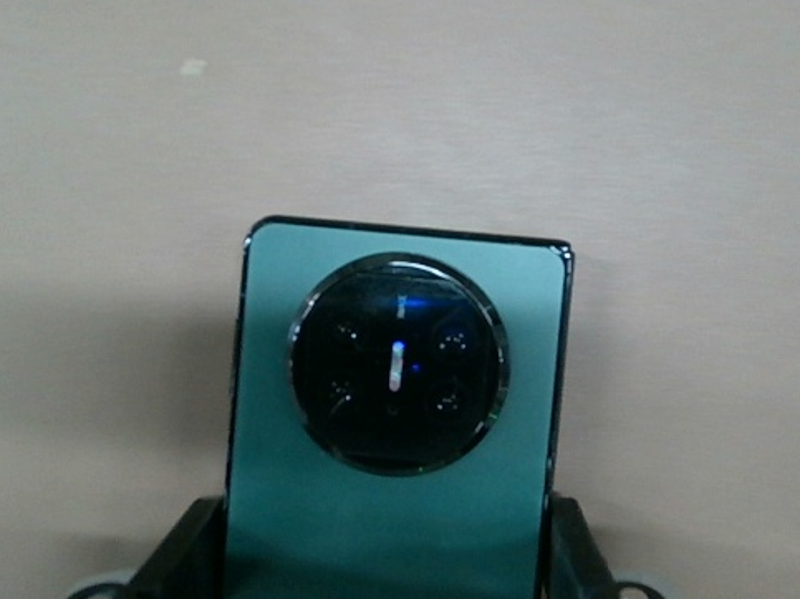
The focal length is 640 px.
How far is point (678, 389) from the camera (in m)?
0.152
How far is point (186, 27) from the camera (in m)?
0.145
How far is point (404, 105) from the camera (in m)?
0.148
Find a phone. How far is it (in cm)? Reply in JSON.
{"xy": [395, 421], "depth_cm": 13.1}
